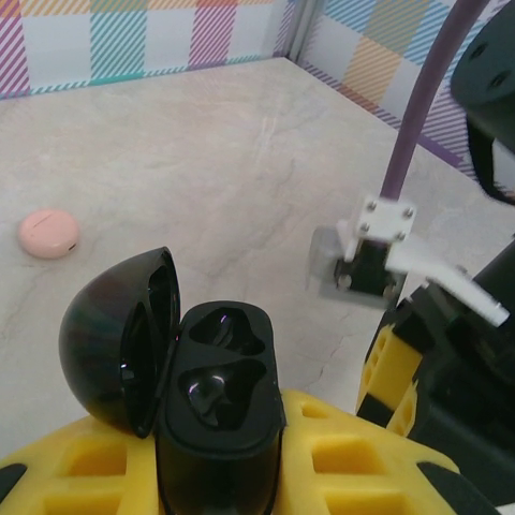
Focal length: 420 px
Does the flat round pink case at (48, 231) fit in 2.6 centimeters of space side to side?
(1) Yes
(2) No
2
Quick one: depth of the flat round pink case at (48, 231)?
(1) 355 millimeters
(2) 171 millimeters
1
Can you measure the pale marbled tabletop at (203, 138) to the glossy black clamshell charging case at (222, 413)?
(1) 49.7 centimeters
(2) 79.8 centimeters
1
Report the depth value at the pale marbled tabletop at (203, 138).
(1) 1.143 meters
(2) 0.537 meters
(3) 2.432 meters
2
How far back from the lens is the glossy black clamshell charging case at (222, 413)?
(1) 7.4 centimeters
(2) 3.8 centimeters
1
